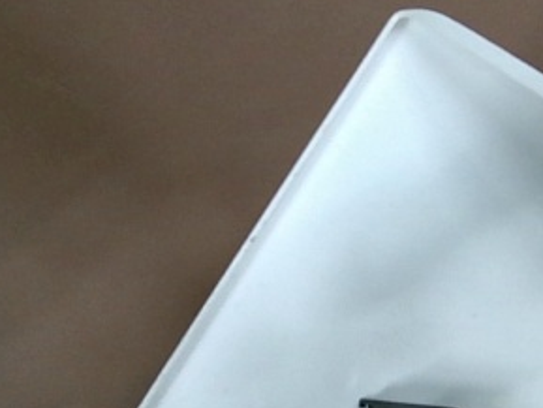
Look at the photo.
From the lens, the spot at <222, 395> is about 23 centimetres away.
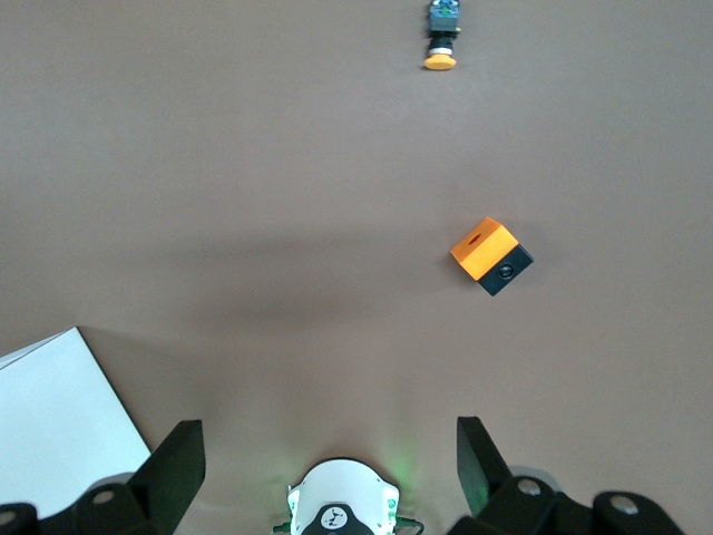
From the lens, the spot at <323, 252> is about 63 centimetres away.
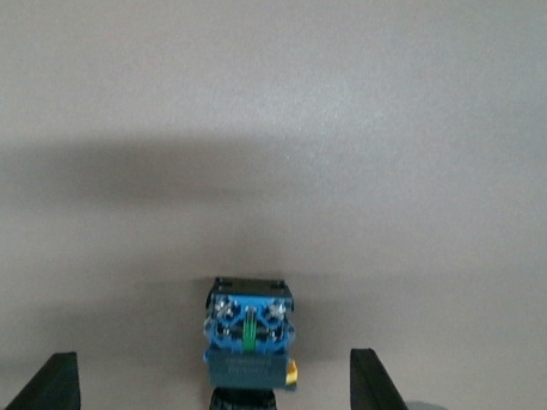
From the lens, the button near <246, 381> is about 19 centimetres away.
